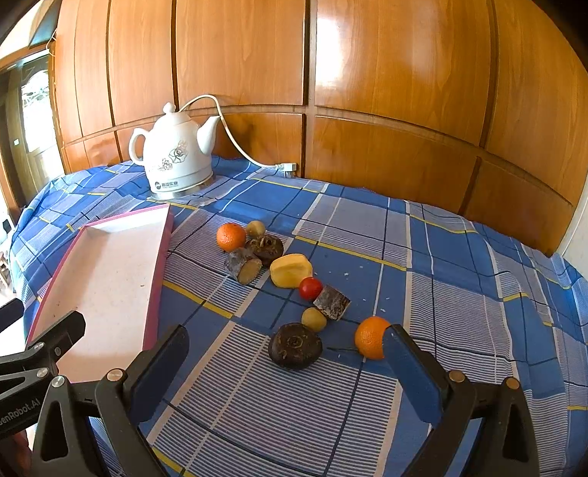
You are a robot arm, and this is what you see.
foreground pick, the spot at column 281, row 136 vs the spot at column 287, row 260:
spot at column 287, row 260
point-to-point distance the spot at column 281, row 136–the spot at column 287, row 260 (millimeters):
356
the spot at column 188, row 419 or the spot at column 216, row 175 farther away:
spot at column 216, row 175
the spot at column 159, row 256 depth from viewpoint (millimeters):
246
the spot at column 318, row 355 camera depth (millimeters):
179
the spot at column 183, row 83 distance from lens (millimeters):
485
